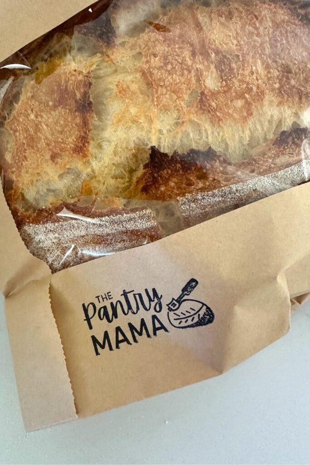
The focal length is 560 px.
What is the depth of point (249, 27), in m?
0.33
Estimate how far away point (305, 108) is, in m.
0.33
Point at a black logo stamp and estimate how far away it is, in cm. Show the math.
Position in the image: (189, 309)
Opposite edges: (180, 293), (197, 326)
Size in pixels = √((197 − 180)² + (326 − 293)²) = 37 px
True size ≈ 2.2 cm
Depth = focal length × true size / size in pixels = 560 × 2.2 / 37 = 33.3 cm
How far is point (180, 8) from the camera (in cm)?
32.5
